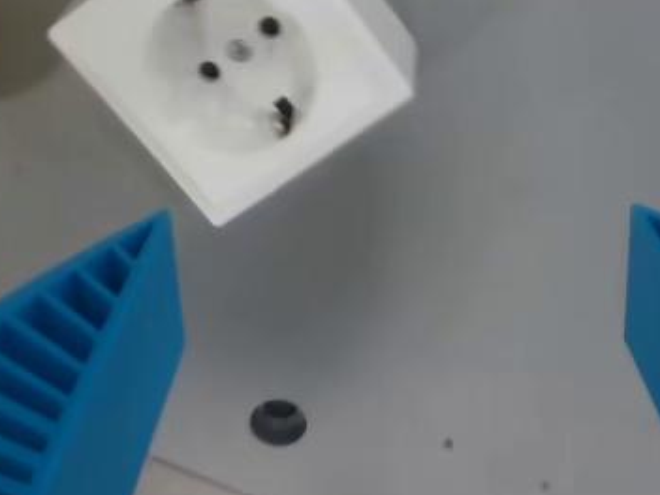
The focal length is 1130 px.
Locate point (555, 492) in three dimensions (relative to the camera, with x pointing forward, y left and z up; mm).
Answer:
(372, -74, -81)

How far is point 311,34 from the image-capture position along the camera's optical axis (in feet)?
0.846

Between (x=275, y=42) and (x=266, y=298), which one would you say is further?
(x=266, y=298)

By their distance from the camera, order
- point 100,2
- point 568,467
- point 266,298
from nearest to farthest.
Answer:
1. point 100,2
2. point 266,298
3. point 568,467

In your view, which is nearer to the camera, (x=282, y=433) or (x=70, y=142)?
(x=70, y=142)

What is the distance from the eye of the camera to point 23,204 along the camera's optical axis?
33.6 centimetres

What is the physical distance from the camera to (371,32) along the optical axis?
26.2 cm

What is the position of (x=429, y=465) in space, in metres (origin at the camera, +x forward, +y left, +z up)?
(0.370, -0.032, -0.071)

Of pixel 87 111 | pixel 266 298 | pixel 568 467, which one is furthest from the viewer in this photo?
pixel 568 467

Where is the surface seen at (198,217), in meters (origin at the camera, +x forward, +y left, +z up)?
(0.334, 0.038, 0.009)

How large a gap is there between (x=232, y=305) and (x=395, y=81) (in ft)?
0.358

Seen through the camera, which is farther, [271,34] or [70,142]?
[70,142]

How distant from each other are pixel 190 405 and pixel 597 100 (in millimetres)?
157

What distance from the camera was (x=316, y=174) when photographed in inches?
12.87

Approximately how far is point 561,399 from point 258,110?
0.143m

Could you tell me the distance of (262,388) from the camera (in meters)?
0.360

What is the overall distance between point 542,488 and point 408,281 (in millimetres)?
89

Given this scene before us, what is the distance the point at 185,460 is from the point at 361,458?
0.187 ft

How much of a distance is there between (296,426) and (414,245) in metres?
0.074

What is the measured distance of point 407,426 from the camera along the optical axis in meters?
0.363

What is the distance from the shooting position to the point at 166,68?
0.893 ft

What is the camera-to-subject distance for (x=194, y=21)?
0.272 metres

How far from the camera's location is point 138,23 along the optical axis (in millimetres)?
262
